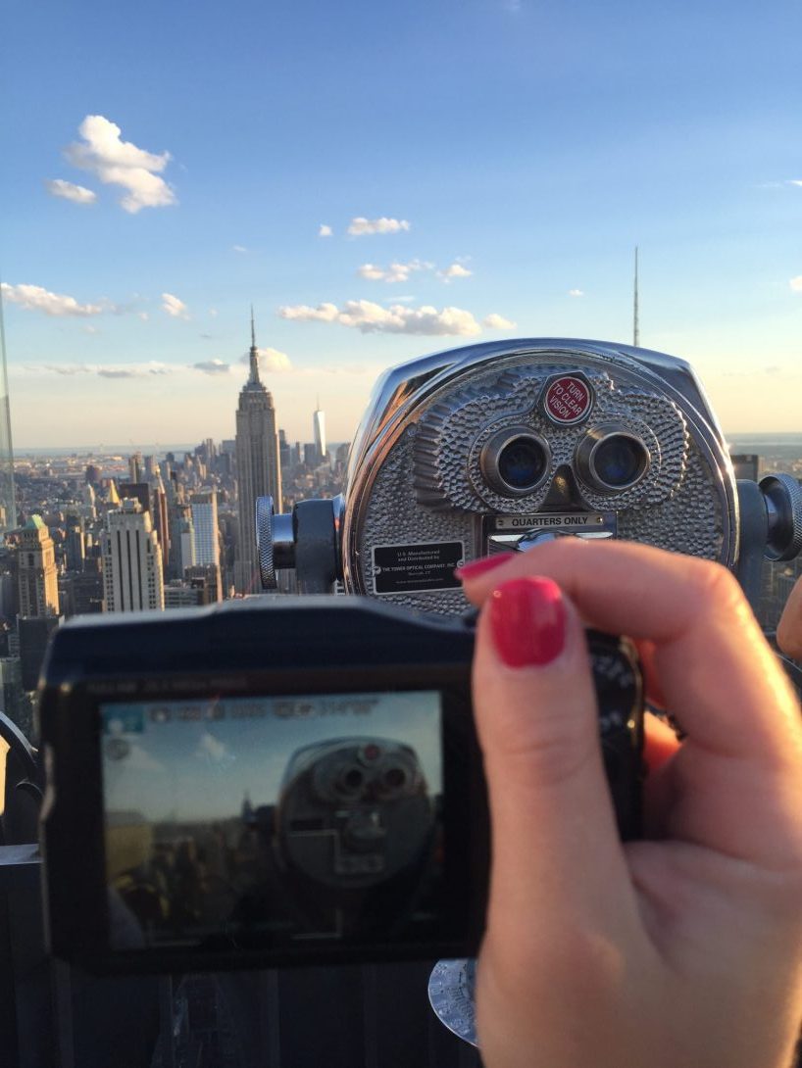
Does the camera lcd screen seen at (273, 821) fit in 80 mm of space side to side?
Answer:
yes
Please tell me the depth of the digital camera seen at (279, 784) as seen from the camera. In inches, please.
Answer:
9.1 in from the camera.
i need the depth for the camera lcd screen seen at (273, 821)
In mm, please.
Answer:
Approximately 232 mm.
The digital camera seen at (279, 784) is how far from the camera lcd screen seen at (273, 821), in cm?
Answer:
I'd say 0.7 cm.
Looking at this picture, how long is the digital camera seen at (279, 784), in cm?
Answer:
That's around 10.8 cm.
